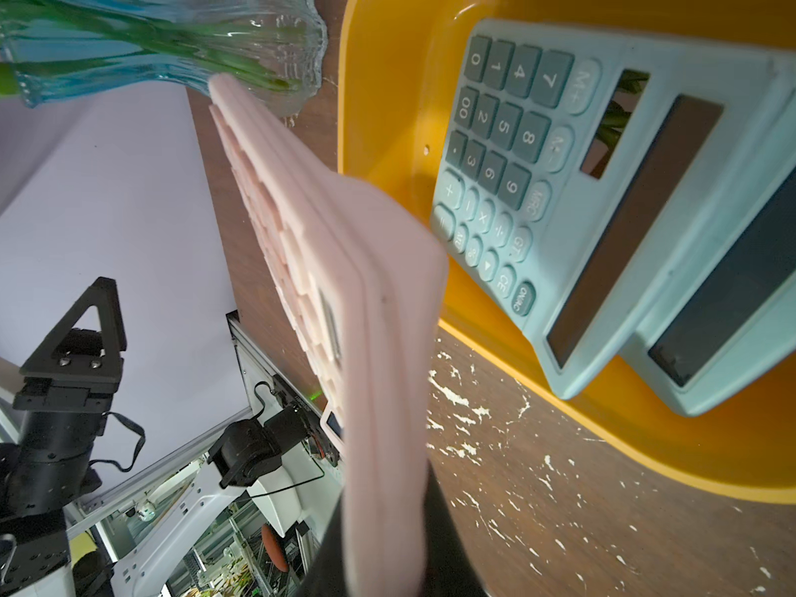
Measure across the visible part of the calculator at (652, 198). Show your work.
Physical span ≈ 12.3 cm
Edge pixels: (630, 365), (674, 38)
Apparent span = √((674 - 630)² + (365 - 38)²) = 330 px
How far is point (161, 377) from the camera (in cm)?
72.1
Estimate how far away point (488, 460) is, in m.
0.304
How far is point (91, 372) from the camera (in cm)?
29.4
